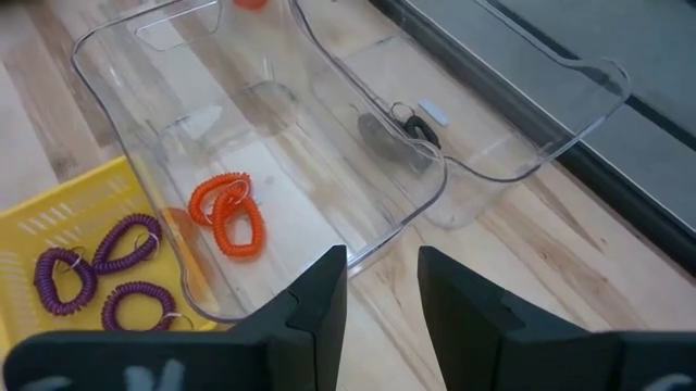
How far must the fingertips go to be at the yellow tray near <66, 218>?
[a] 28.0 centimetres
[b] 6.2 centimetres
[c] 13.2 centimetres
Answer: a
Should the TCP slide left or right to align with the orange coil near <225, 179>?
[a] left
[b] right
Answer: a
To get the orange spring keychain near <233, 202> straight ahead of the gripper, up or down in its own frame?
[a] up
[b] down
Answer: b
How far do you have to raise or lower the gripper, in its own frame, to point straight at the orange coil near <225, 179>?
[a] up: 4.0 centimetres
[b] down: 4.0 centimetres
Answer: b
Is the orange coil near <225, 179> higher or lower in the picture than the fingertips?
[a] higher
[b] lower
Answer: a
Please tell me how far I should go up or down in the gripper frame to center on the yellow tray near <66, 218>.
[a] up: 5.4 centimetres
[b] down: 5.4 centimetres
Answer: b
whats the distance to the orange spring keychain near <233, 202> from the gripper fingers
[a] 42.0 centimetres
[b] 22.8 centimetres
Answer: b
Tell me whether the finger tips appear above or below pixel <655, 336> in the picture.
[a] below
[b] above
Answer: b
